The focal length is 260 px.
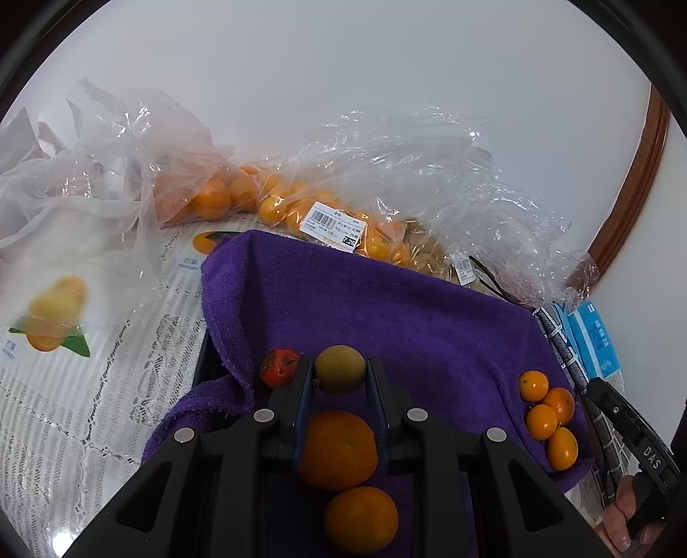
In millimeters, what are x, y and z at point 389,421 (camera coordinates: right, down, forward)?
(16, 39, 75)

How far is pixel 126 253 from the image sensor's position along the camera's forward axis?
0.520 feet

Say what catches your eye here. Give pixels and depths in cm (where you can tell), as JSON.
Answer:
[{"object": "small red fruit", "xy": [279, 367], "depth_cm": 12.7}, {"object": "small brownish-green fruit", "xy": [340, 369], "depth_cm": 10.8}, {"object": "lace tablecloth", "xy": [99, 344]}, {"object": "purple towel", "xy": [387, 309], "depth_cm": 21.4}]

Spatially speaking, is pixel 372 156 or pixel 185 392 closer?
pixel 185 392

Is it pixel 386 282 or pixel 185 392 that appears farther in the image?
pixel 386 282

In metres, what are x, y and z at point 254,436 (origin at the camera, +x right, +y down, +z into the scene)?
(-0.025, 0.041, 0.067)

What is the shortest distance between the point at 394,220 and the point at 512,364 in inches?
7.95

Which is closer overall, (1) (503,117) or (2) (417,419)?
(2) (417,419)

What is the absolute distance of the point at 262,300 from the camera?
16.8cm

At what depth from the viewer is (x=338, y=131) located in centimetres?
26.5

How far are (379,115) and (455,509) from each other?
13.66 inches

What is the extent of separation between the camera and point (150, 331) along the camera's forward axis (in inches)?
5.20

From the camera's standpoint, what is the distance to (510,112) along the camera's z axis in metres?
0.250

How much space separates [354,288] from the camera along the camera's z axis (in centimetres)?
20.3

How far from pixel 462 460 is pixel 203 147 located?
0.265 meters

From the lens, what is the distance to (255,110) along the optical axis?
9.60 inches

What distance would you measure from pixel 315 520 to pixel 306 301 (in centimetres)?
14.1

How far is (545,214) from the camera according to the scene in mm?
272
